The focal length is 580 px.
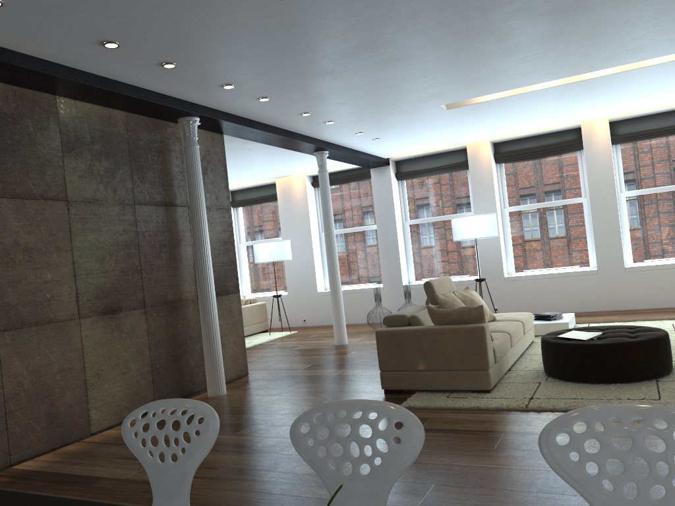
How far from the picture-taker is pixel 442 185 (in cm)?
1070

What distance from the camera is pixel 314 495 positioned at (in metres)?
3.19

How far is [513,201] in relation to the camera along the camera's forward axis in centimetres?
1015

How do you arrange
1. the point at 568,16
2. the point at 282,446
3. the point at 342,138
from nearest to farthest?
the point at 282,446, the point at 568,16, the point at 342,138

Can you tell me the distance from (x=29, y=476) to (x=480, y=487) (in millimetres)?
3050

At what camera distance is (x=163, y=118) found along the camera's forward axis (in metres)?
6.00

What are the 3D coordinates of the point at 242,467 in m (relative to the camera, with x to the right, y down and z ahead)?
(-0.61, 1.38, 3.76)

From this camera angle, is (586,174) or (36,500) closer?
(36,500)

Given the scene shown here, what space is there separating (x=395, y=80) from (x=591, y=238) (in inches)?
212

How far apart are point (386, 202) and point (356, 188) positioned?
0.93 metres

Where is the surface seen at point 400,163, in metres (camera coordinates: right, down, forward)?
(1.18, -1.67, 10.96)

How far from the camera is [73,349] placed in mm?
4868

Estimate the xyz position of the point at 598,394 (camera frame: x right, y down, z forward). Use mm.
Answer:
(2012, 1088, 4499)

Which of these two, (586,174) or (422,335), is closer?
(422,335)

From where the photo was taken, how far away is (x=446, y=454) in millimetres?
3588

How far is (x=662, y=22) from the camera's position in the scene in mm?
5013

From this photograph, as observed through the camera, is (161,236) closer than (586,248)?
Yes

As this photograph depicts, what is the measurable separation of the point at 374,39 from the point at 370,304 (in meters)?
6.89

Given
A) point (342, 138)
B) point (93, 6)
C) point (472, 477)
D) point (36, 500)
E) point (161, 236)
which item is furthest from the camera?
point (342, 138)

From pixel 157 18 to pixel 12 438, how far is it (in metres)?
3.21

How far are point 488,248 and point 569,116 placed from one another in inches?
99.0

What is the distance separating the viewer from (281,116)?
269 inches

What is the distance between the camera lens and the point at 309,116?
22.9 ft
